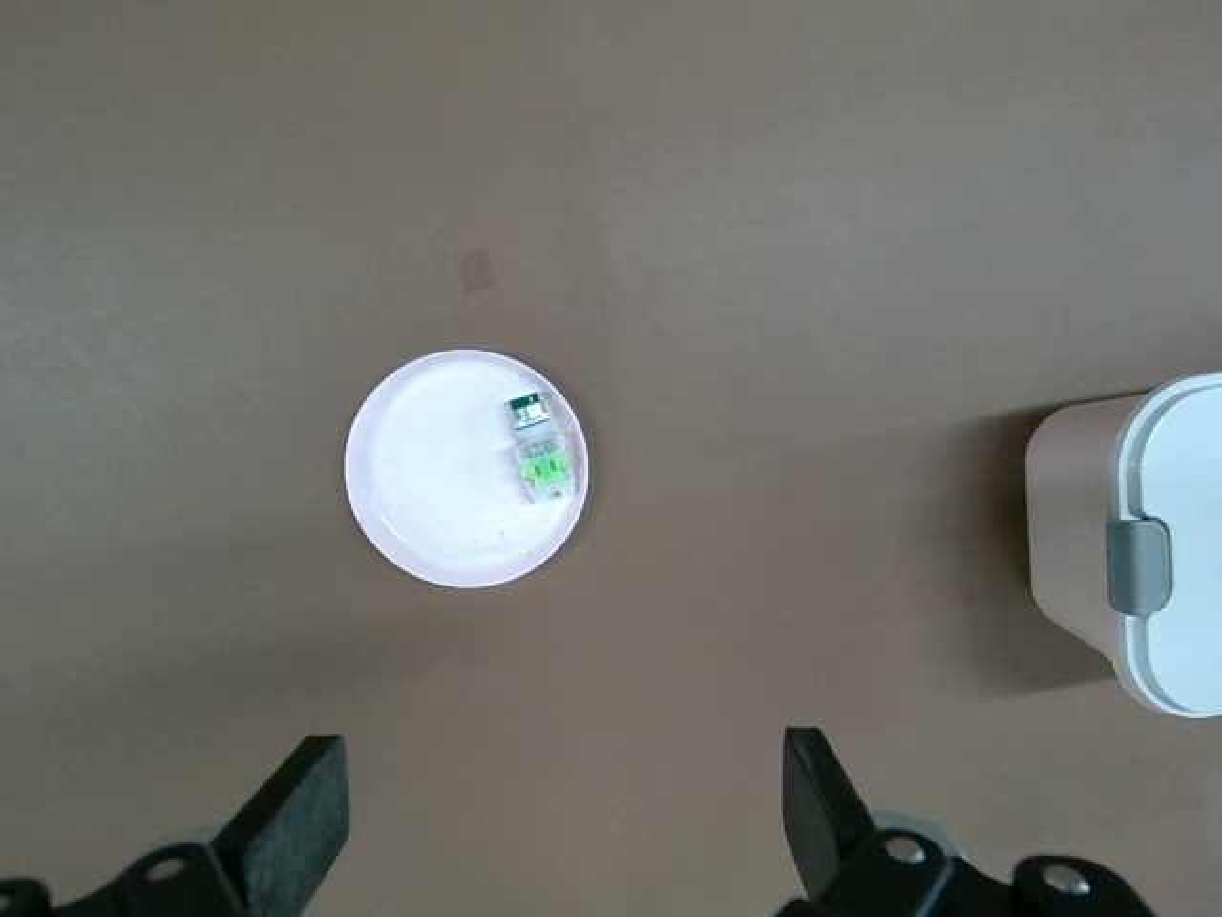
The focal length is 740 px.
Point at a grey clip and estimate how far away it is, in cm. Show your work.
Location: (1142, 564)
Edges: (1138, 520), (1138, 618)
Span in pixels = 618 - 520 = 98 px
Real span ≈ 6.6 cm
Distance from the camera = focal length · real span / span in pixels = 740 · 6.6 / 98 = 49.8 cm
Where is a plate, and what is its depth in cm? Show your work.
Location: (430, 488)
Edges: (344, 469), (589, 469)
Span in pixels = 589 - 344 = 245 px
Real span ≈ 18.7 cm
Distance from the camera = focal length · real span / span in pixels = 740 · 18.7 / 245 = 56.5 cm
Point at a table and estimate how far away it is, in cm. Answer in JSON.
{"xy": [564, 812], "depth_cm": 62.7}
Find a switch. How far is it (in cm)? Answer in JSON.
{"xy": [539, 451], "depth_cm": 56.1}
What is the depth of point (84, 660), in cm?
57.1
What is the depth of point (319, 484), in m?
0.574
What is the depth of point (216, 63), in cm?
53.1
